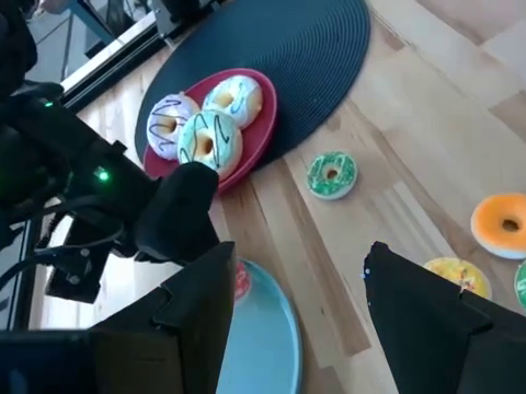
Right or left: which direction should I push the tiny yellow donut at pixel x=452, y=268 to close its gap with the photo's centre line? Left
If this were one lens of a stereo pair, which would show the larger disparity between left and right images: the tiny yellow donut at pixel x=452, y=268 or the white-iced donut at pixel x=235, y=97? The tiny yellow donut
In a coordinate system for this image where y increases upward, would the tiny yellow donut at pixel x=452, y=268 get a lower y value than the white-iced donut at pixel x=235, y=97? Yes
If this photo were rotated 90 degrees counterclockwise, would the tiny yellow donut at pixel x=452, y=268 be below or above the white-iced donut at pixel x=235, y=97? Above
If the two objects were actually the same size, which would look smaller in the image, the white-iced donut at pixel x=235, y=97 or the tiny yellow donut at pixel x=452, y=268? The white-iced donut
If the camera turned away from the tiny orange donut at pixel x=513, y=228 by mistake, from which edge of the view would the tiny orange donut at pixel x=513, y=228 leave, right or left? Right
